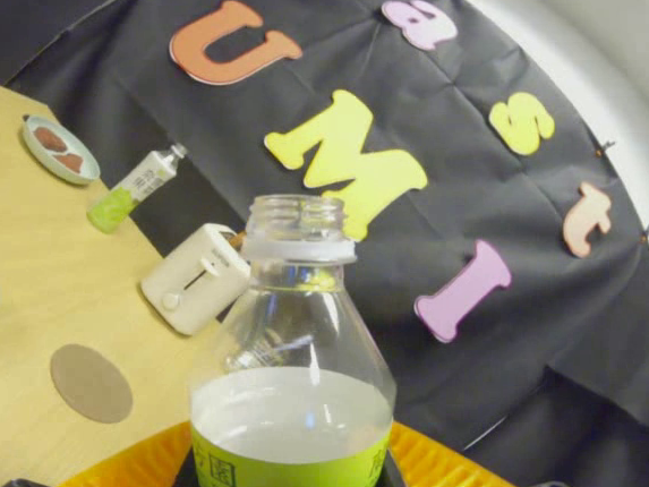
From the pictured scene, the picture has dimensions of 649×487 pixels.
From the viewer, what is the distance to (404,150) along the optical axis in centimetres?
89.1

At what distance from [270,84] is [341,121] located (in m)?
0.207

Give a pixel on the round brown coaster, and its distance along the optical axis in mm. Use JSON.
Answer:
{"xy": [91, 383], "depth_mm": 294}

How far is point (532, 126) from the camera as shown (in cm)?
94.9

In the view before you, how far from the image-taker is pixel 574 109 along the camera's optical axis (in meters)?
0.981

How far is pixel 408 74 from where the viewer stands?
0.887 meters

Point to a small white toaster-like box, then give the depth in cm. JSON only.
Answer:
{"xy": [195, 291], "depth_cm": 50.6}

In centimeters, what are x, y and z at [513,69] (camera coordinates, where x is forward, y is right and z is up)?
(94.4, 63.1, 66.9)

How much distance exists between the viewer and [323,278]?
9.7 cm

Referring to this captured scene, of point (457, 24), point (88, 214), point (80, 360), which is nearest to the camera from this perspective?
point (80, 360)

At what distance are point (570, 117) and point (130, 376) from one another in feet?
4.721

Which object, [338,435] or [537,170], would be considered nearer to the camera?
[338,435]

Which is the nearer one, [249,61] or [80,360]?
[80,360]

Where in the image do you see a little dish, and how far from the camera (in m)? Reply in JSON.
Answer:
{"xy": [59, 148], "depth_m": 0.560}

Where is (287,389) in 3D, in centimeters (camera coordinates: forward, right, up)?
(8.2, -0.9, -4.0)

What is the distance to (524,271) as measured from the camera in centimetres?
91.8

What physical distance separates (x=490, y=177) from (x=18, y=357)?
107.5cm

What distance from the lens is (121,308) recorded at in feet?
1.521

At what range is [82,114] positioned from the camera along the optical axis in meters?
0.714

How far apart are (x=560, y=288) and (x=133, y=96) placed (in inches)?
52.06
